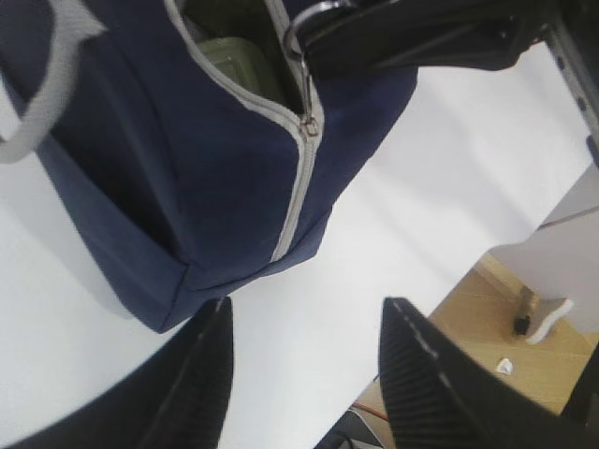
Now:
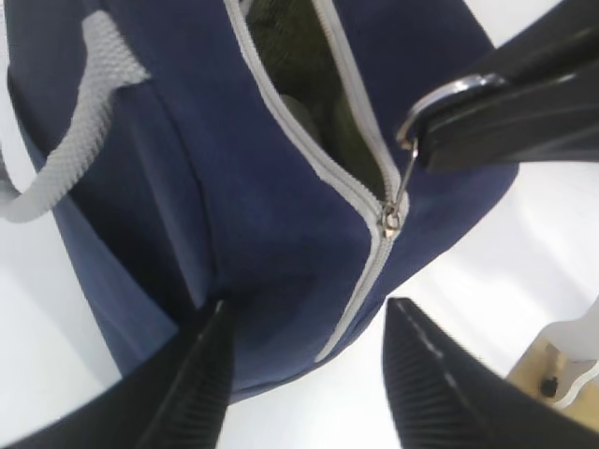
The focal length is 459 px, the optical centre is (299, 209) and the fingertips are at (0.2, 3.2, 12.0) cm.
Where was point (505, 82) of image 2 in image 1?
[352, 5]
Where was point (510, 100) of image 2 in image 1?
[358, 19]
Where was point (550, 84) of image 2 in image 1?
[385, 5]
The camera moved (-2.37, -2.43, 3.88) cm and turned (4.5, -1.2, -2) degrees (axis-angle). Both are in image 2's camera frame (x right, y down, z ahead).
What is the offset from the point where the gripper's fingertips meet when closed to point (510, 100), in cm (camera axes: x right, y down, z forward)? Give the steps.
Match in image 1: (358, 19)
Lens distortion: small
With the camera's turn undone = (358, 19) rotated by (-4.5, 1.2, 2) degrees = (372, 62)
Shift in x = 372 - 510 = -138 px
Pixels from centre = 372 - 299 = 73 px
Depth = (focal length · move right - pixels from centre · move ahead) / shift = (459 · (-2.37) - 73 · 3.88) / (-138) = (-1087.83 - 283.24) / (-138) = -1371.07 / (-138) = 9.9 cm
Right of the camera = (x - centre x) · depth / focal length = (510 - 299) · 9.9 / 459 = 4.6 cm
Down from the camera = (y - centre y) · depth / focal length = (100 - 209) · 9.9 / 459 = -2.4 cm
Offset = (right, down, depth) - fingertips = (4.6, -2.4, 9.9) - (0.2, 3.2, 12.0) = (4.4, -5.6, -2.1) cm
Between the fingers? no
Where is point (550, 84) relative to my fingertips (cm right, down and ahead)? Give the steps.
Match in image 1: (385, 5)
Lens distortion: small
With the camera's turn undone = (385, 5) rotated by (-4.5, 1.2, 2) degrees = (398, 49)
Shift in x = 398 - 550 = -152 px
Pixels from centre = 398 - 299 = 99 px
Depth = (focal length · move right - pixels from centre · move ahead) / shift = (459 · (-2.37) - 99 · 3.88) / (-152) = (-1087.83 - 384.12) / (-152) = -1471.95 / (-152) = 9.7 cm
Right of the camera = (x - centre x) · depth / focal length = (550 - 299) · 9.7 / 459 = 5.3 cm
Down from the camera = (y - centre y) · depth / focal length = (84 - 209) · 9.7 / 459 = -2.6 cm
Offset = (right, down, depth) - fingertips = (5.3, -2.6, 9.7) - (0.2, 3.2, 12.0) = (5.1, -5.8, -2.3) cm
Between the fingers? no
